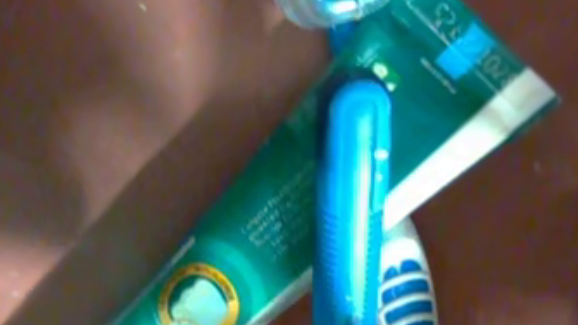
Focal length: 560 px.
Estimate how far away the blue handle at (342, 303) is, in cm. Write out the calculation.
True span ≈ 1.1 cm
Edge pixels: (313, 302), (377, 305)
Span in pixels = √((377 - 313)² + (305 - 302)²) = 64 px
Depth = focal length · true span / span in pixels = 560 · 1.1 / 64 = 9.6 cm
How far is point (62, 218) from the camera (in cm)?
12.4
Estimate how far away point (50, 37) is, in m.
0.11
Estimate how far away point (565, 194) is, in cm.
11.7
